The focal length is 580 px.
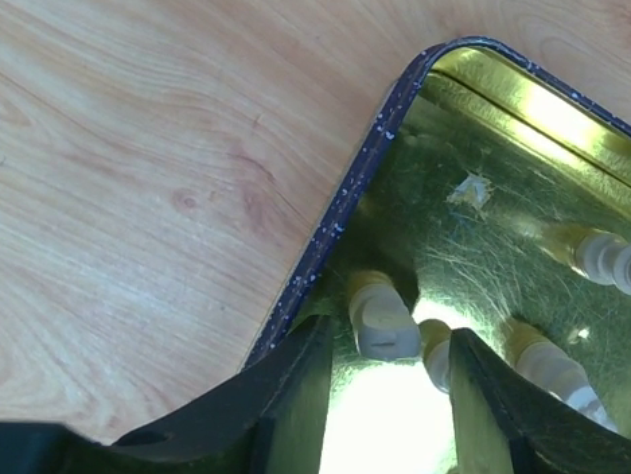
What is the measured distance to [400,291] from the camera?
18.1cm

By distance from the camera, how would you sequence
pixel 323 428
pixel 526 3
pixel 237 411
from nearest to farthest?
pixel 237 411 → pixel 323 428 → pixel 526 3

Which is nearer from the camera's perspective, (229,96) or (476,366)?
(476,366)

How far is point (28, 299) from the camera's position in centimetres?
18.3

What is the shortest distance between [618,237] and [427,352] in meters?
0.069

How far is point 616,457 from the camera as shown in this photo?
61 mm

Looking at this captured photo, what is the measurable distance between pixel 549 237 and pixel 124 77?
0.136 m

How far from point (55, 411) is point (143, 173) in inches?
3.12

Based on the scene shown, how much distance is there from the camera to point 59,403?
0.187 metres

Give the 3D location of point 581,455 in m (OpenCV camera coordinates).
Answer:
(0.031, 0.026, 0.064)

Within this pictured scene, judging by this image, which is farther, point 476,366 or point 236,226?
point 236,226

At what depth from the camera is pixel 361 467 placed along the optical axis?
0.624ft

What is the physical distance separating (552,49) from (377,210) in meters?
0.073

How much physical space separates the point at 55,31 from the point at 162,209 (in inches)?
2.18

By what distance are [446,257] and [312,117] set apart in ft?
0.194

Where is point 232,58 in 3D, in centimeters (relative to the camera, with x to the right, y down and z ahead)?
(-2.3, -5.1, 17.3)

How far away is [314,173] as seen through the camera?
0.177m

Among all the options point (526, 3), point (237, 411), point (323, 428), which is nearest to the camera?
point (237, 411)

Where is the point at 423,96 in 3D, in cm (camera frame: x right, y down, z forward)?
(3.2, -4.2, 17.2)

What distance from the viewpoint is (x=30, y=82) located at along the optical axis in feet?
0.571

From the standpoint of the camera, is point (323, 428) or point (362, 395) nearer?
point (323, 428)

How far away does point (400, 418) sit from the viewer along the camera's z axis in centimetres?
18.8

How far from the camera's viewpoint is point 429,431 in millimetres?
189
